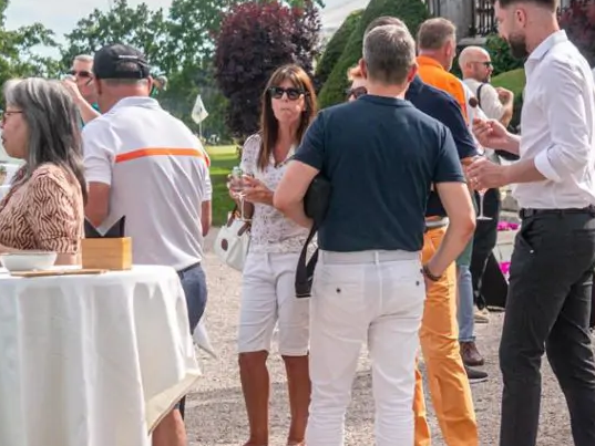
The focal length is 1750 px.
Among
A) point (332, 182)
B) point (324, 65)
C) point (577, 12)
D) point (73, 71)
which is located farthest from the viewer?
point (324, 65)

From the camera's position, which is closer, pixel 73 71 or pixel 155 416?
pixel 155 416

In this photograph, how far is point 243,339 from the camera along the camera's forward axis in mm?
8212

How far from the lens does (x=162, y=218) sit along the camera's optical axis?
22.7 feet

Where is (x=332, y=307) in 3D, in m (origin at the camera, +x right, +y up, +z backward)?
(0.13, -0.31, -6.41)

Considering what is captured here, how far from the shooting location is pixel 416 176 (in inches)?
254

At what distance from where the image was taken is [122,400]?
218 inches

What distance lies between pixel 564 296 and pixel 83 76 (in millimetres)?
4508

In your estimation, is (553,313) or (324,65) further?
(324,65)

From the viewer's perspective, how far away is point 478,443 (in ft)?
26.4

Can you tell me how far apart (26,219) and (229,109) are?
1740 inches

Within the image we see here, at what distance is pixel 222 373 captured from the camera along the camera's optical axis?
11854mm

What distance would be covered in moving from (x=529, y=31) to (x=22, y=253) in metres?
2.34

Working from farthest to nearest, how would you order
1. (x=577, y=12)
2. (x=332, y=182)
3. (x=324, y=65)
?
(x=324, y=65)
(x=577, y=12)
(x=332, y=182)

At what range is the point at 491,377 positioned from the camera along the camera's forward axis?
11.2 meters

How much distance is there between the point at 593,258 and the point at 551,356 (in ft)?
1.60

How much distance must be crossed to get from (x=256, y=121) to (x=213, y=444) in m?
35.2

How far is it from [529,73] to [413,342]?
1184 mm

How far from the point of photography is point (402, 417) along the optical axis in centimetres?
653

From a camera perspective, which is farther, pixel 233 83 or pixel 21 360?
pixel 233 83

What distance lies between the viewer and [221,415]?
10.0m

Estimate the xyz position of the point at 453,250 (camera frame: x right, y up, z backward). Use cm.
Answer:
(59, -10, -663)

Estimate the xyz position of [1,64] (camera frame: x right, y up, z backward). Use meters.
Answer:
(-7.79, 4.18, -46.88)
